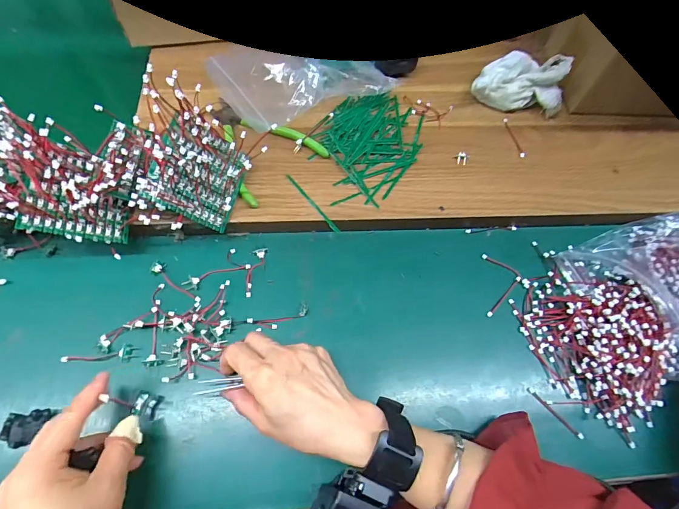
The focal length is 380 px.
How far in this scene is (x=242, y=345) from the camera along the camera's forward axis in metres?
0.32

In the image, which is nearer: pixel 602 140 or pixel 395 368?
pixel 395 368

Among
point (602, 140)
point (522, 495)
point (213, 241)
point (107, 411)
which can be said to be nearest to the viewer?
point (522, 495)

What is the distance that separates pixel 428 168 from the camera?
421 millimetres

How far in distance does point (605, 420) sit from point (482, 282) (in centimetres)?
16.4

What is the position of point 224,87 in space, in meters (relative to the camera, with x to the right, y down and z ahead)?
(-0.136, -0.197, 0.446)

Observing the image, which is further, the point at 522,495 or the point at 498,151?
the point at 498,151

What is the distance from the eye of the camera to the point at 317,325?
373 millimetres

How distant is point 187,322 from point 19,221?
15.7cm

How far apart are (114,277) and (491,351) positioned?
377mm

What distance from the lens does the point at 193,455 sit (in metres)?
0.32

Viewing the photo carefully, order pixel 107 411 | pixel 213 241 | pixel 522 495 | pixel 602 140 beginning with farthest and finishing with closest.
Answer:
pixel 602 140
pixel 213 241
pixel 107 411
pixel 522 495

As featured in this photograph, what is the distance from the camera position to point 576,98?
1.455ft

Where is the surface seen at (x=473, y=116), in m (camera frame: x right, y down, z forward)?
(0.161, -0.167, 0.455)

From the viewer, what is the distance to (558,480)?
0.916 feet

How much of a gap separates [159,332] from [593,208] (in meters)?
0.48

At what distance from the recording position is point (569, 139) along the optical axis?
1.465 feet

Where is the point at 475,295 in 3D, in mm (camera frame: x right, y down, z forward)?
(141, 42, 392)

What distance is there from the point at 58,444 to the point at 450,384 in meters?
0.31

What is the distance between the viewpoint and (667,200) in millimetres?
420

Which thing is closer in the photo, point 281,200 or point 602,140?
point 281,200

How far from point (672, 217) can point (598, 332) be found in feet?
0.55

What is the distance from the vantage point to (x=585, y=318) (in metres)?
0.37
